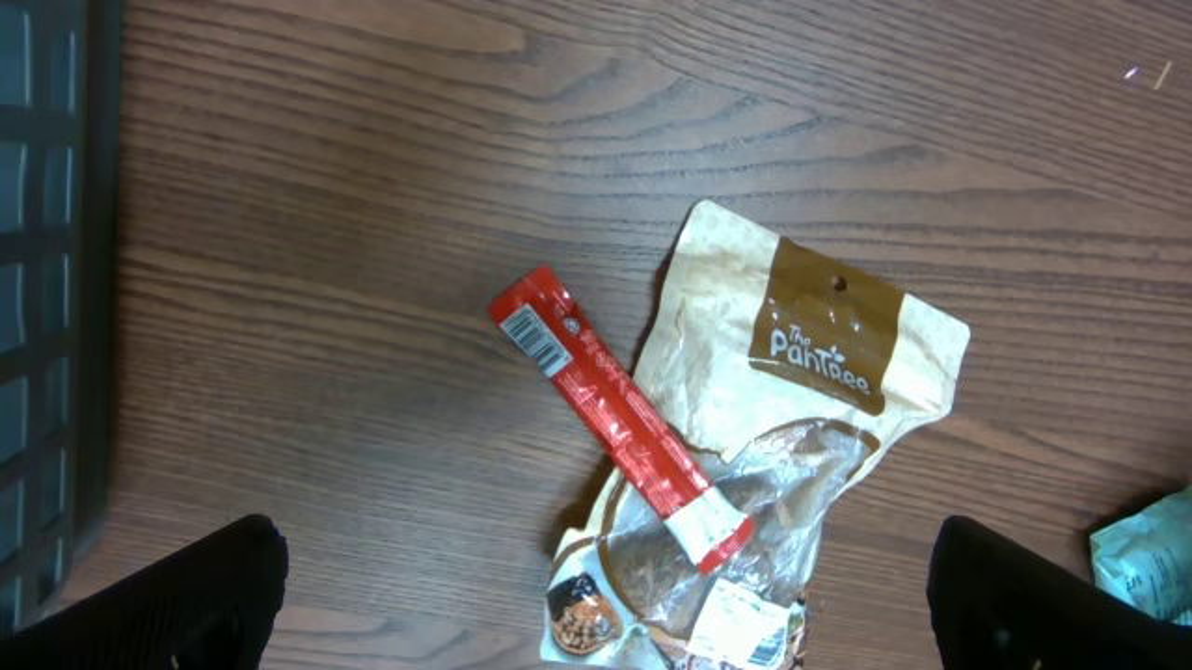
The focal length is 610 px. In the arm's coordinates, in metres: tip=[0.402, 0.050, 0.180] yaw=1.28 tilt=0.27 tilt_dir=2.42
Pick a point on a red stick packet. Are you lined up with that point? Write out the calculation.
Red stick packet: at (535, 313)
Spot straight below the gripper: (550, 328)
Error right in the picture ≈ -0.006 m
Error up in the picture ≈ 0.006 m
Picture right, in the arm's axes = (cos(yaw), sin(yaw)) = (cos(1.28), sin(1.28)) = (0.287, 0.958)
Picture up, in the arm's axes = (-sin(yaw), cos(yaw)) = (-0.958, 0.287)
Move = error right × picture right + error up × picture up = -0.006 × (0.287, 0.958) + 0.006 × (-0.958, 0.287) = (-0.007, -0.004) m
New position = tip + move = (0.402, 0.050) + (-0.007, -0.004) = (0.395, 0.046) m
Distance to move = √((-0.007)² + (-0.004)²) = 0.008 m
Lined up (within 0.02 m)? 0.008 < 0.02, so yes
